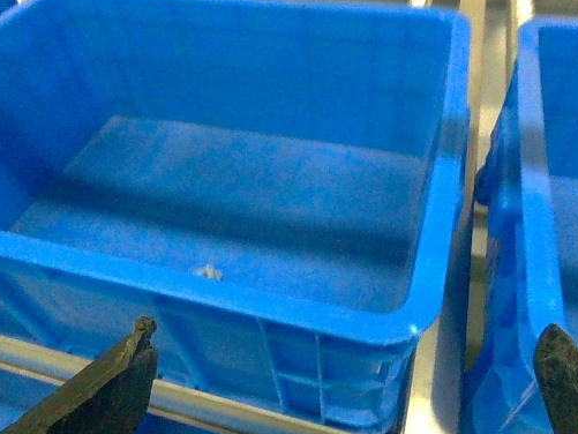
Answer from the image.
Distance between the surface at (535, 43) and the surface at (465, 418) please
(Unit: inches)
11.2in.
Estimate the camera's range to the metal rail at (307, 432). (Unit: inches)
12.2in.
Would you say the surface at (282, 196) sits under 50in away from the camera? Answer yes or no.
Yes.
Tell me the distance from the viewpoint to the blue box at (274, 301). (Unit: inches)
8.2in.
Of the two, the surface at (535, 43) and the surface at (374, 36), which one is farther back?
The surface at (374, 36).
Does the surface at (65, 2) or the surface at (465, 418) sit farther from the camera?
The surface at (65, 2).
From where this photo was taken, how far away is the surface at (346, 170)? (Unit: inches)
19.4in.
